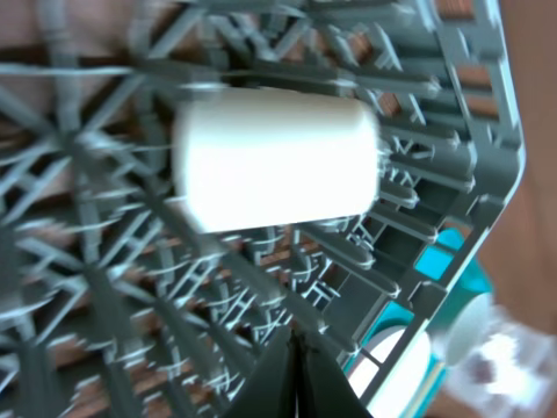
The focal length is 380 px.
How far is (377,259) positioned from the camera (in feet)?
1.21

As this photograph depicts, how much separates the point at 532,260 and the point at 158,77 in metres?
0.89

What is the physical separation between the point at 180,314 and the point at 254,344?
101mm

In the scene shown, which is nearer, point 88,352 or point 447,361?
point 88,352

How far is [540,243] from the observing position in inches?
28.09

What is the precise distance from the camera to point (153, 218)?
0.772ft

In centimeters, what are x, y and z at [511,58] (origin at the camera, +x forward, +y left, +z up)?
(42.3, -27.1, 17.5)

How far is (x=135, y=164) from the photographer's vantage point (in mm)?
213

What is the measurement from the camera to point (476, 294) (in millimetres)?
498

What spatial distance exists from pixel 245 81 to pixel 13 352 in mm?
205

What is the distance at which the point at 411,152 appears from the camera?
0.36 metres

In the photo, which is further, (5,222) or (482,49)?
(482,49)

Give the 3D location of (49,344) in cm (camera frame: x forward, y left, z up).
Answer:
(22.0, 13.1, -7.7)

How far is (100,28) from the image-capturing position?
0.18 metres

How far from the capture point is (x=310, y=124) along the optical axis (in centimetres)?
15.7

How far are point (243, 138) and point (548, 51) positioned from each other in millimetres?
405

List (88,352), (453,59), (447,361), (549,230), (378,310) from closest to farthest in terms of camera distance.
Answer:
(88,352) → (453,59) → (378,310) → (447,361) → (549,230)

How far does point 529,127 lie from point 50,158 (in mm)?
545

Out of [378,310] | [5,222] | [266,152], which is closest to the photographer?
[266,152]

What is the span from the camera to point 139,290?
0.815ft

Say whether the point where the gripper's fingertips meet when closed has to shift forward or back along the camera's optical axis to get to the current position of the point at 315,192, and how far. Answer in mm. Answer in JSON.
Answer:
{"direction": "forward", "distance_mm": 69}

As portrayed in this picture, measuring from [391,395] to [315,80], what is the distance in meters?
0.43

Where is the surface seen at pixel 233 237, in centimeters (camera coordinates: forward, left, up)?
(26.6, 3.1, -2.0)

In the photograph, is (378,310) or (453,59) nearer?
(453,59)

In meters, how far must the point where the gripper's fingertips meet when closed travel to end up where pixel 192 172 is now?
0.09

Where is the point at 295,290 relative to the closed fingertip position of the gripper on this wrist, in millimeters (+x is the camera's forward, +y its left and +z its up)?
(241, -11, -39)

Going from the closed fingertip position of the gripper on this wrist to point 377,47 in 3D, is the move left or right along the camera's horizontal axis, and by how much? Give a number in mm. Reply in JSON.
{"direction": "right", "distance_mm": 76}
